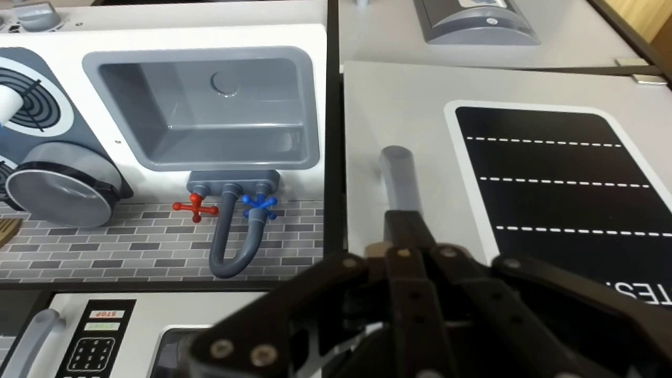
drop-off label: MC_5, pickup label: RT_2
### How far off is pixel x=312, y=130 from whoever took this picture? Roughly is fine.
49 centimetres

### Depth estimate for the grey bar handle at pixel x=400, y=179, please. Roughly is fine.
24 centimetres

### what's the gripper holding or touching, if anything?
Seems to be at the grey bar handle on the white door; contact is hard to confirm

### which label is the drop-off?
MC_5

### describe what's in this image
A black robot gripper is in front of a toy kitchen with a grey sink, red and blue taps, a pot on a stove and a white door with a black lined panel.

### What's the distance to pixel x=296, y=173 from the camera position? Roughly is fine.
55 centimetres

